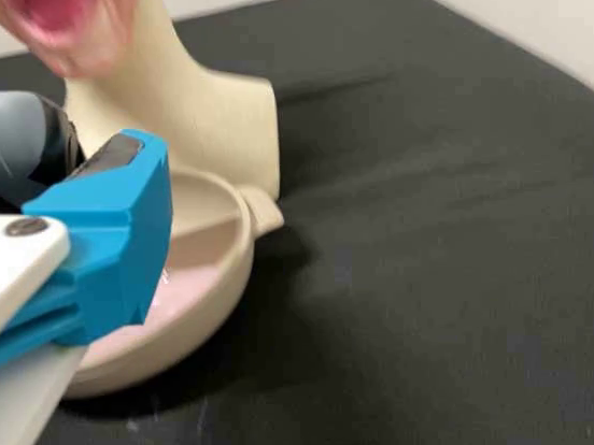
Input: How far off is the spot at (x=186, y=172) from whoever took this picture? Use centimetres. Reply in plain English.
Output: From where the picture was taken, the spot at (x=186, y=172) is about 32.6cm away.
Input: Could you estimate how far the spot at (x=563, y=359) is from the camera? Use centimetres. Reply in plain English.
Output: The spot at (x=563, y=359) appears at a camera distance of 22.2cm.
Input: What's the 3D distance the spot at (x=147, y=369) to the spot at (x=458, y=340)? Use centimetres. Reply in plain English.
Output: The distance separating the spot at (x=147, y=369) and the spot at (x=458, y=340) is roughly 15.7cm.
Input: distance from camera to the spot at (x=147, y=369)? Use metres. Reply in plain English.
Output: From where the picture was taken, the spot at (x=147, y=369) is about 0.225m away.
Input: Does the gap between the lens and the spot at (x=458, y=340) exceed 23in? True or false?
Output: False.
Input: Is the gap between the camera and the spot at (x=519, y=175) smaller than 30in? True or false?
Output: True.
